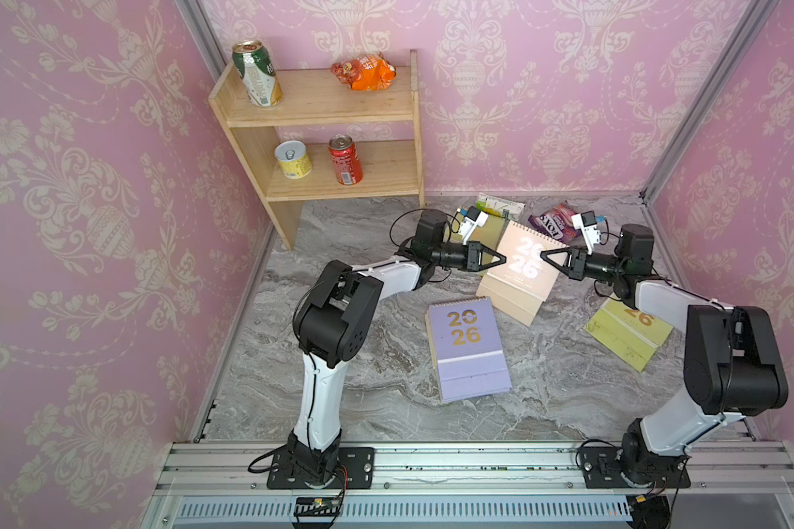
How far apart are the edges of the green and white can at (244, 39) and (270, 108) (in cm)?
12.6
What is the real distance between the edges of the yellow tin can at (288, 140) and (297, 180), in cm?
10.4
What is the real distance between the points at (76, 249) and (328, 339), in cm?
41.9
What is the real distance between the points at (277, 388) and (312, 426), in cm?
28.9
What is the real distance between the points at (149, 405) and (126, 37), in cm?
67.1
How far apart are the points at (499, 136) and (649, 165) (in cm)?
48.7
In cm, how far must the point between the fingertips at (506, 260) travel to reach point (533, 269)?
6.4
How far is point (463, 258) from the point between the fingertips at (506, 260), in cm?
10.8
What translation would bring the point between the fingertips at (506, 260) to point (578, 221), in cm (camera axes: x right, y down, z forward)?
14.5, -8.9, -5.8
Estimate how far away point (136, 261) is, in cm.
70.0
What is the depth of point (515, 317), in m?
0.919
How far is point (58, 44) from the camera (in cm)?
55.6
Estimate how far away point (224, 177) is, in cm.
96.8
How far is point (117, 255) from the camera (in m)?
0.659
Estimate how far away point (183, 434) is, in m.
0.825
